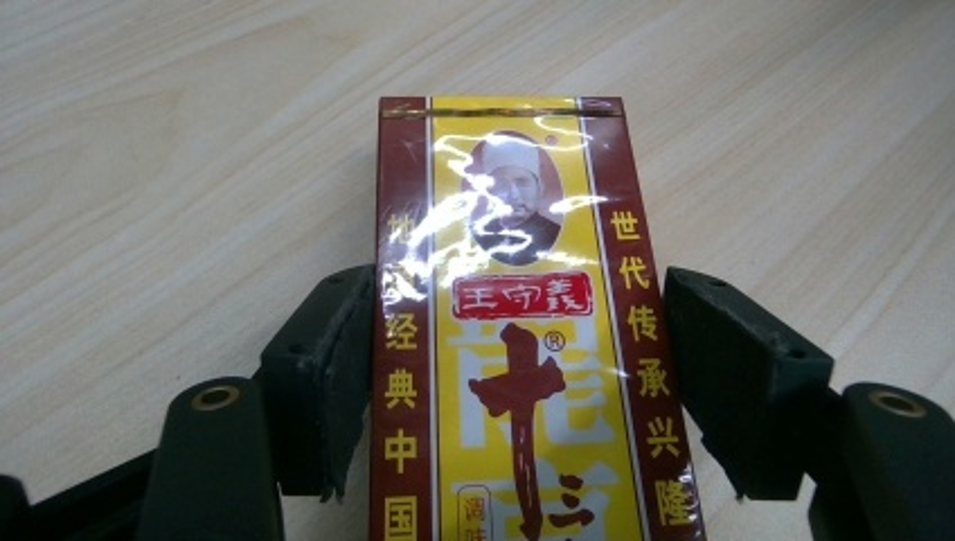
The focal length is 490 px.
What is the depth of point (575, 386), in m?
0.081
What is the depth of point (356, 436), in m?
0.079
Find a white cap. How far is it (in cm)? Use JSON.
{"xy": [507, 152], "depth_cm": 9.7}
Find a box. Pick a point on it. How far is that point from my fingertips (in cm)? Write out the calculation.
Where the fingertips would meet: pixel (519, 303), depth ~ 11.4 cm
Box: pixel (528, 436), depth ~ 7.8 cm
Ahead = object depth - fingertip depth = 7.8 - 11.4 = -3.6 cm
Right of the fingertips ~ -0.2 cm
Down from the fingertips ~ 1.9 cm
Straight-line distance = sqrt(ahead**2 + right**2 + down**2) = sqrt((-3.6)**2 + (-0.2)**2 + 1.9**2) = 4.1 cm
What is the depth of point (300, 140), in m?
0.138
